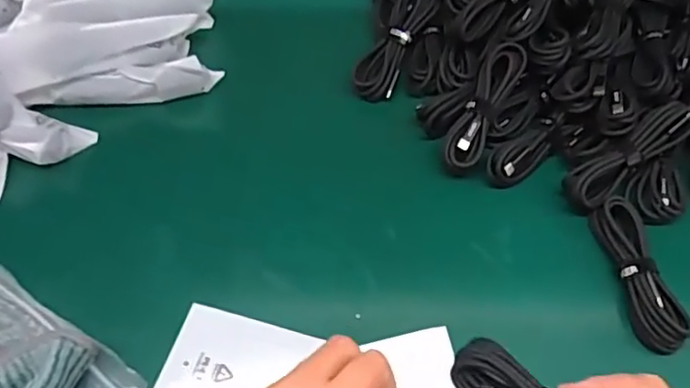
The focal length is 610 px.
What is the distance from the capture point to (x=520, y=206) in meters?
0.446

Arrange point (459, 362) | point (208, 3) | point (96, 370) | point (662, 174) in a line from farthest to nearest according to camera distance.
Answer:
point (208, 3)
point (662, 174)
point (96, 370)
point (459, 362)

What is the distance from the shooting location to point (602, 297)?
407 millimetres

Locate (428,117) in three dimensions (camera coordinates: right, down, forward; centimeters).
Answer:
(6.6, -6.0, 47.1)

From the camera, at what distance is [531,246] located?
0.430 metres

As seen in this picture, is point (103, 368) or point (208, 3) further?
point (208, 3)

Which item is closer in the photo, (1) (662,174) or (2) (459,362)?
(2) (459,362)

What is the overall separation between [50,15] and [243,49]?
0.515ft

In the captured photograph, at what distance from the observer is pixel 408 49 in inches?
20.30

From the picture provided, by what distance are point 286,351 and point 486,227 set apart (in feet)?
0.550

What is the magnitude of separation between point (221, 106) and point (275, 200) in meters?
0.109

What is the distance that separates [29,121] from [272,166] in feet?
0.619

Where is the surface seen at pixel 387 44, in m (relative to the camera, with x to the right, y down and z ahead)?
(0.036, -0.125, 0.506)

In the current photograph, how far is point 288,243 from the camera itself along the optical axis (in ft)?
1.524

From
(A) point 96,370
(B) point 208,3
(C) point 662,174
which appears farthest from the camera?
(B) point 208,3

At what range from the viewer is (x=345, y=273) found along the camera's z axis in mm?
435

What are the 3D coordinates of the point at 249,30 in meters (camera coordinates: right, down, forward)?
(-0.089, -0.154, 0.577)

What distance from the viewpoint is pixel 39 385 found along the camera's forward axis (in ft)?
1.201

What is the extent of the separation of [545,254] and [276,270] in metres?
0.194

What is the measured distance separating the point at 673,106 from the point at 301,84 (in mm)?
306

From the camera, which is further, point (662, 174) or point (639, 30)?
point (639, 30)

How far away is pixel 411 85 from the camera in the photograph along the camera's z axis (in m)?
0.512

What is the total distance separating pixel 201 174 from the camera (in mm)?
521
